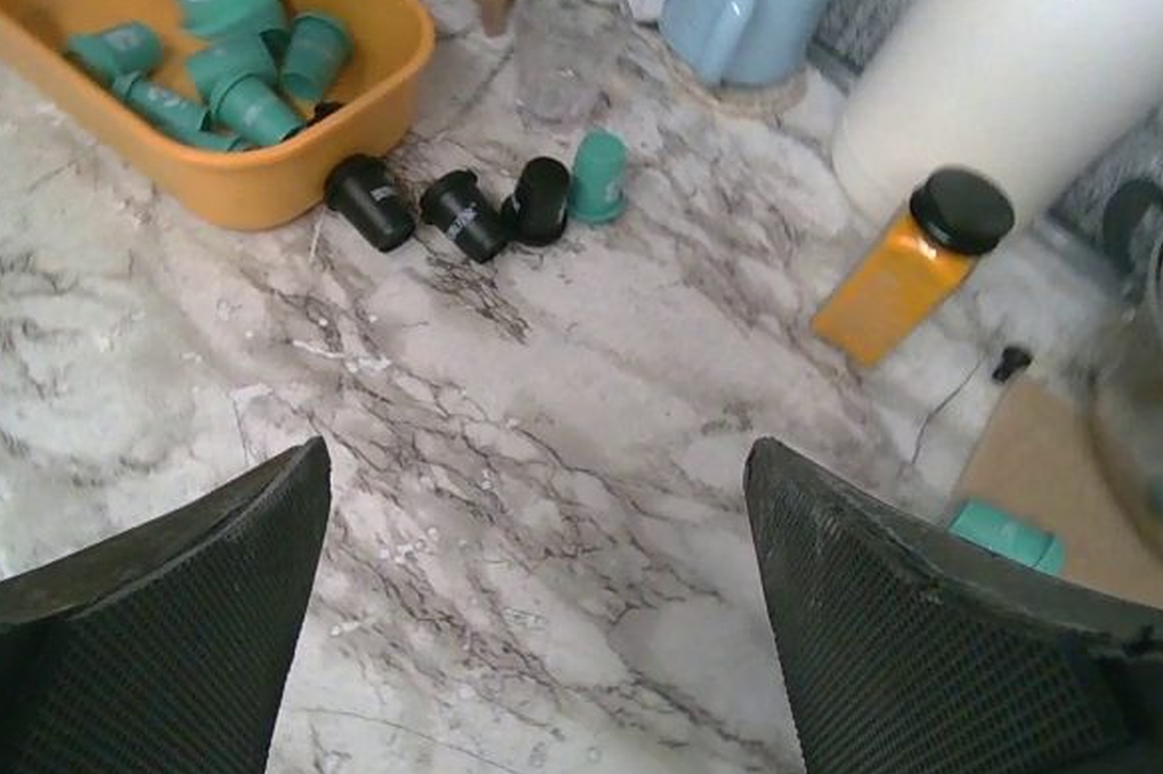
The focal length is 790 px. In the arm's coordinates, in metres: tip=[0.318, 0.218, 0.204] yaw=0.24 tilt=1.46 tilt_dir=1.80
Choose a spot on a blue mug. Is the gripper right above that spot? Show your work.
Blue mug: pixel (725, 34)
Going straight down, the gripper lands at: (456, 682)
Gap right in the image ≈ 0.124 m
Gap up in the image ≈ 0.338 m
Image right, in the arm's axes = (cos(yaw), sin(yaw)) = (cos(0.24), sin(0.24)) = (0.971, 0.238)
Image up, in the arm's axes = (-sin(yaw), cos(yaw)) = (-0.238, 0.971)
Move = gap right · image right + gap up · image up = 0.124 · (0.971, 0.238) + 0.338 · (-0.238, 0.971) = (0.040, 0.358) m
Target = tip + move = (0.318, 0.218) + (0.040, 0.358) = (0.358, 0.576) m
Length of the move = √(0.040² + 0.358²) = 0.360 m
Lined up (within 0.02 m)? 0.360 ≥ 0.02, so no
